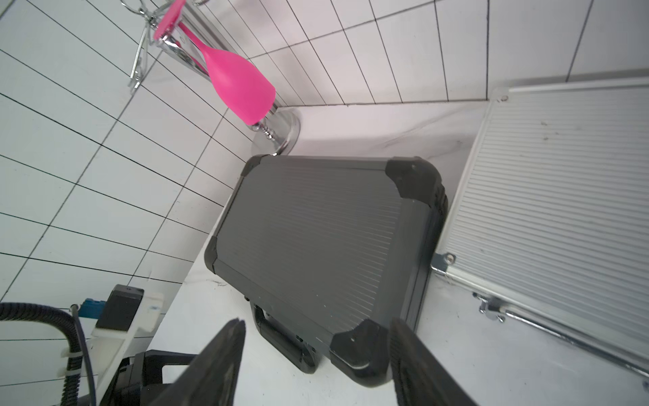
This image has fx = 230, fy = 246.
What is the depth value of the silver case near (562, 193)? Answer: That's 19.1 cm.
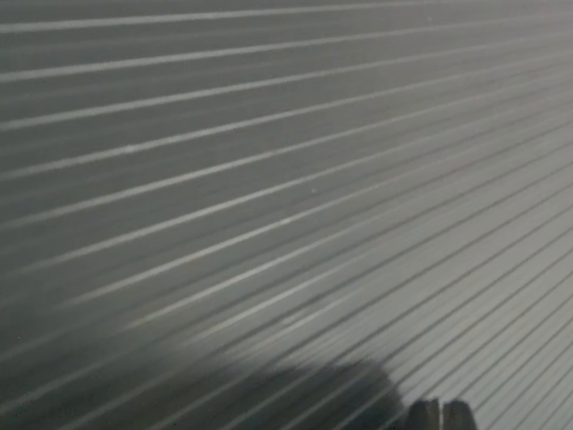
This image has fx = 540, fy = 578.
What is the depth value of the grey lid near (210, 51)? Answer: That's 8.2 cm.
